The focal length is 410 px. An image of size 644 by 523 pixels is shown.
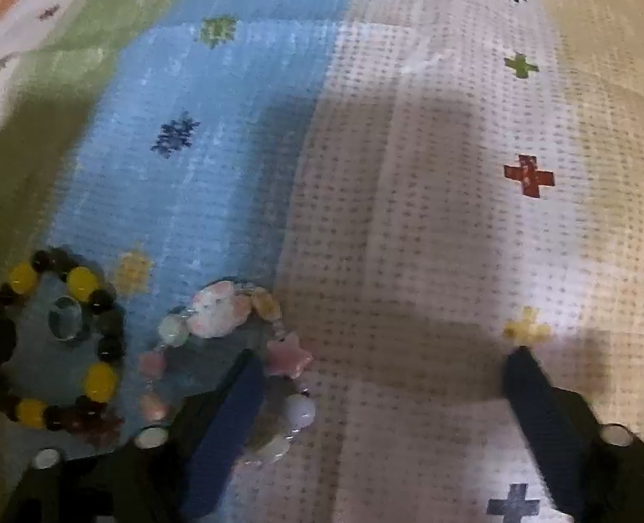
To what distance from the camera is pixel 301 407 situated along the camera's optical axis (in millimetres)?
116

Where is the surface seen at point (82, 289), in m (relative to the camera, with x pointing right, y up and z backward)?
(-0.094, -0.011, -0.138)

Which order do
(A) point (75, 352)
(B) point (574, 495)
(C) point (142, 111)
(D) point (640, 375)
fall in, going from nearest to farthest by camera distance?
1. (B) point (574, 495)
2. (D) point (640, 375)
3. (A) point (75, 352)
4. (C) point (142, 111)

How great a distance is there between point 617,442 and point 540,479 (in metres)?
0.051

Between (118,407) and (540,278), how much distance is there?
0.499ft

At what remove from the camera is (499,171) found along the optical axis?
132mm

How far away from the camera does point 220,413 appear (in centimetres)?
8.7

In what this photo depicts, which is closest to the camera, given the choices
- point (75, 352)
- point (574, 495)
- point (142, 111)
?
point (574, 495)

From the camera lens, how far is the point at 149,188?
149mm

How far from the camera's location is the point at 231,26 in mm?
170

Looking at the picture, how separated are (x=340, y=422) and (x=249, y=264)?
0.190ft

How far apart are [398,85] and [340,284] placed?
0.272ft

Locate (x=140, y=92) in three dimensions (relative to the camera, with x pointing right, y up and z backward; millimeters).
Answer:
(-89, 78, -166)

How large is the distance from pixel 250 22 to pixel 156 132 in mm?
70

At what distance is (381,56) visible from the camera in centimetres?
15.3

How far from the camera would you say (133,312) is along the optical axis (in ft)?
0.443

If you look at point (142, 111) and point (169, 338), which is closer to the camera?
point (169, 338)

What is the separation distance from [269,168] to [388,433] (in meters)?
0.098

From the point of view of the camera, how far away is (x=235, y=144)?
0.149 meters

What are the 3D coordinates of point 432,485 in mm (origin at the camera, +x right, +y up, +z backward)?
(30, -67, -104)

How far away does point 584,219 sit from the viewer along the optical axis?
0.123 metres

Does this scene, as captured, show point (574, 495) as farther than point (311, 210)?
No

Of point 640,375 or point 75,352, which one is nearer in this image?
point 640,375
